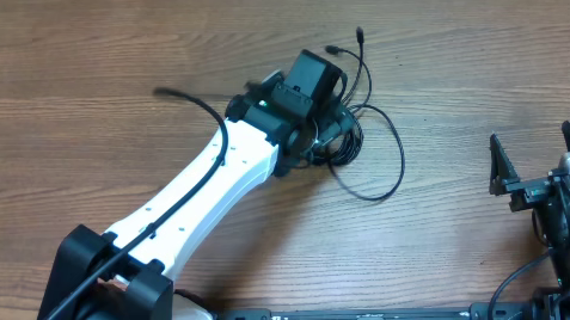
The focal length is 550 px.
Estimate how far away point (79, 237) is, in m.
0.42
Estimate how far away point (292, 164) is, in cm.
74.6
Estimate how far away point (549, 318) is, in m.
0.64
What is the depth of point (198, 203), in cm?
47.3
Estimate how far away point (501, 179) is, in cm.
68.9
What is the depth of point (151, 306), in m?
0.40
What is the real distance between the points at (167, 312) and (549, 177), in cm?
47.9
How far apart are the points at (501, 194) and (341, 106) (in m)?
0.24
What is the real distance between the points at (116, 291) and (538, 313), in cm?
50.8
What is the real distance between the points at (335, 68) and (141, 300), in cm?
34.1
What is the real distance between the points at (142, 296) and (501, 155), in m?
0.48
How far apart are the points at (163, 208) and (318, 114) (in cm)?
32.1
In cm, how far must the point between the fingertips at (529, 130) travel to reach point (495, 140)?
5.4
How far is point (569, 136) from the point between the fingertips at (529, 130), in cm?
5.4
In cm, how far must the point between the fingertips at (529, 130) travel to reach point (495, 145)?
5.6
